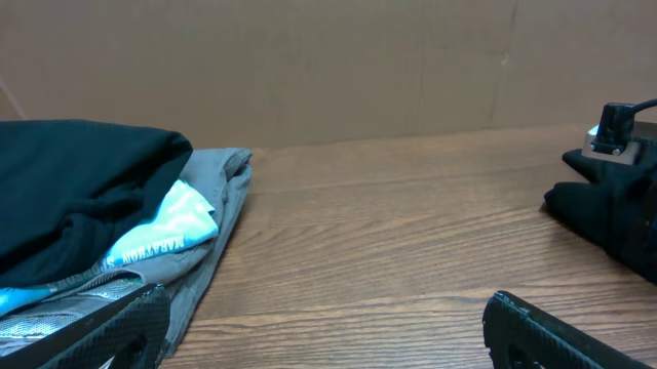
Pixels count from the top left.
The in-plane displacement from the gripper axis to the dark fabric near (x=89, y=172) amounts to 206 mm to the left and 42 mm down.
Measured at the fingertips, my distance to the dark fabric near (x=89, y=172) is 281 mm.
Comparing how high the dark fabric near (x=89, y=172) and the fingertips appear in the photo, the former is higher.
